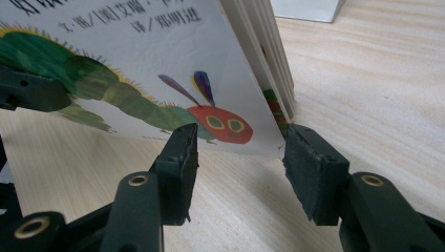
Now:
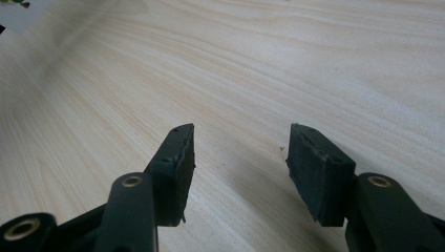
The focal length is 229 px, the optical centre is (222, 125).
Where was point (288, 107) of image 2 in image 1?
[335, 134]
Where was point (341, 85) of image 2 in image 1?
[393, 115]
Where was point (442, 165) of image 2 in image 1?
out of view
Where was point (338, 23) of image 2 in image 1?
[387, 50]
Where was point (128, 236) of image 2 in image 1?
on the gripper
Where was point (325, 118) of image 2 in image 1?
[377, 148]
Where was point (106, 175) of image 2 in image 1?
hidden
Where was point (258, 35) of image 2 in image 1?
[301, 58]
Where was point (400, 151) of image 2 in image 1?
out of view
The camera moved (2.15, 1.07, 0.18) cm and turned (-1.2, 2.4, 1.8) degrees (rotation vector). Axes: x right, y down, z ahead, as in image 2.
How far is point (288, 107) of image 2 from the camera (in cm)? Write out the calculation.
In image 1: (335, 134)
Lens distortion: small
Without the rotation = (335, 134) rotated by (1.2, -2.4, -1.8) degrees = (323, 126)
Parallax in x = 323 - 288 = 35 px
Pixels from centre = 323 - 222 = 101 px
Depth = (focal length · move right - pixels from centre · move ahead) / parallax = (229 · 2.15 - 101 · 0.18) / 35 = (492.35 - 18.18) / 35 = 474.17 / 35 = 13.5 cm
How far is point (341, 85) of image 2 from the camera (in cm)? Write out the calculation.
In image 1: (393, 115)
Lens distortion: small
Without the rotation = (393, 115) rotated by (1.2, -2.4, -1.8) degrees = (378, 105)
Parallax in x = 378 - 341 = 37 px
Pixels from centre = 378 - 222 = 156 px
Depth = (focal length · move right - pixels from centre · move ahead) / parallax = (229 · 2.15 - 156 · 0.18) / 37 = (492.35 - 28.08) / 37 = 464.27 / 37 = 12.5 cm
